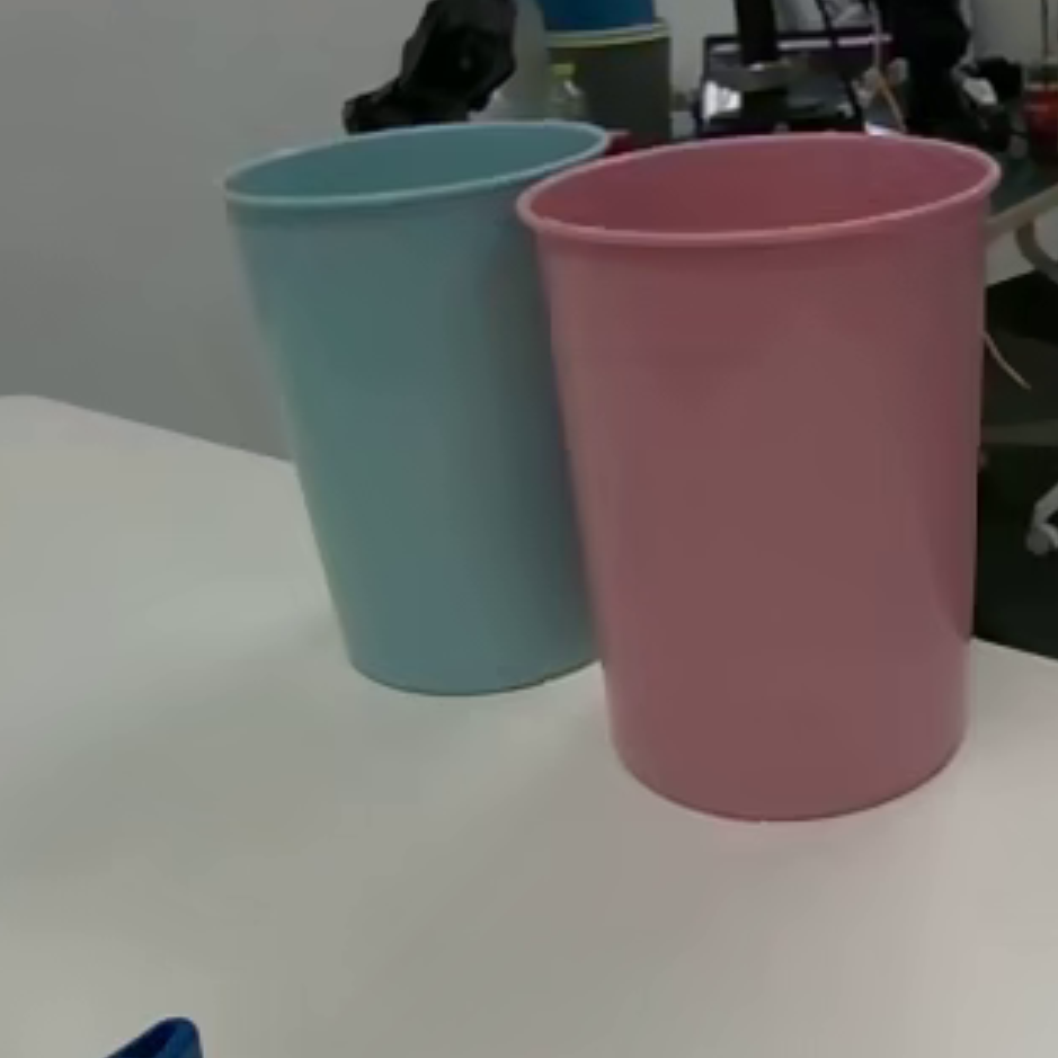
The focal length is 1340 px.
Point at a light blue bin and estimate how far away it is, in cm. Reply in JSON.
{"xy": [403, 326], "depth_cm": 51.6}
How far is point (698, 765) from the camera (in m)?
0.507
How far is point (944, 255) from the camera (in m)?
0.413
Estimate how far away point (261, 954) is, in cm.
46.5
